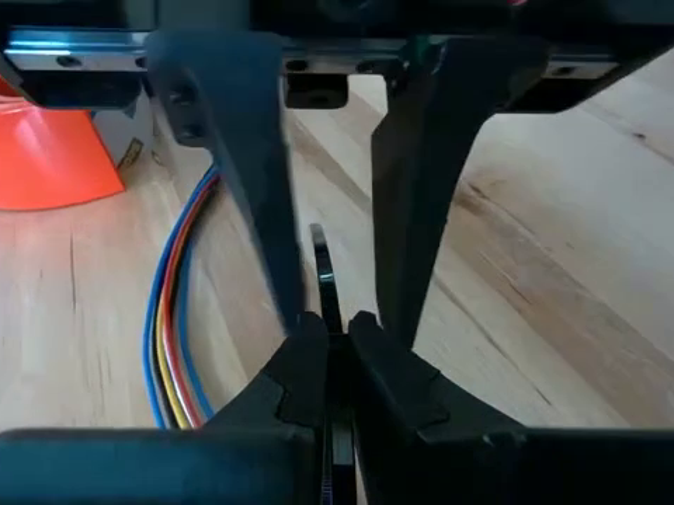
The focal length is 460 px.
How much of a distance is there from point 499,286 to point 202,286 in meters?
0.125

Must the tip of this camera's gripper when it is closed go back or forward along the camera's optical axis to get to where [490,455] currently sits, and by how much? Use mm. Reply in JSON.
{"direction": "back", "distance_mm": 68}

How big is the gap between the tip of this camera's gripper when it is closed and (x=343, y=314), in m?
0.073

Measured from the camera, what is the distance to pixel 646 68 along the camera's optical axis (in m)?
0.281

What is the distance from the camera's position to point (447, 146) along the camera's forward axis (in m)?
0.113

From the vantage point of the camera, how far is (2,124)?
0.217 m

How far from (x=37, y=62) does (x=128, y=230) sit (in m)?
0.139

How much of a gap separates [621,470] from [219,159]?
0.317 ft

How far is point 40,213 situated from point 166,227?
89 mm

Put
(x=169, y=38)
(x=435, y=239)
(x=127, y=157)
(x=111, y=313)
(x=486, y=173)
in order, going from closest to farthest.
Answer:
(x=169, y=38), (x=435, y=239), (x=111, y=313), (x=486, y=173), (x=127, y=157)

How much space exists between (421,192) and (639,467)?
0.083 metres

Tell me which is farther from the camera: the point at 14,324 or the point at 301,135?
the point at 301,135

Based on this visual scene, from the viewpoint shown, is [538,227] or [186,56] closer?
[186,56]

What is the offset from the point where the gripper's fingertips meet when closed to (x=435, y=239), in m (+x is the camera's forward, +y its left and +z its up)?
(0.006, -0.024, 0.023)

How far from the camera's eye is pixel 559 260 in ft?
0.626

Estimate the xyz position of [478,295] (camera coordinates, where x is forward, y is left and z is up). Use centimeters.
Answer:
(18.3, -5.5, -1.7)

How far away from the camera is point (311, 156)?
0.260 m

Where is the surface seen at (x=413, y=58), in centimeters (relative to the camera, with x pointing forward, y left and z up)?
(11.7, -1.9, 4.9)

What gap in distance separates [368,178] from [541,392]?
130 millimetres

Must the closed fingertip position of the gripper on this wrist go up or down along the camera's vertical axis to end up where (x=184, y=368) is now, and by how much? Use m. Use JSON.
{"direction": "down", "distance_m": 0.025}

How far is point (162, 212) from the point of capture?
0.789 feet

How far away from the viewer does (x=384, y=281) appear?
0.121m

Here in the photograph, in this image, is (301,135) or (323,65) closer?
(323,65)

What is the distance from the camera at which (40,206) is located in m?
0.252

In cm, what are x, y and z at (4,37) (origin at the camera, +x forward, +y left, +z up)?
(9.3, 7.3, 4.7)

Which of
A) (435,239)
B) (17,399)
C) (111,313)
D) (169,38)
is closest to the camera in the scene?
(169,38)

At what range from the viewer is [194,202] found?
0.761 feet
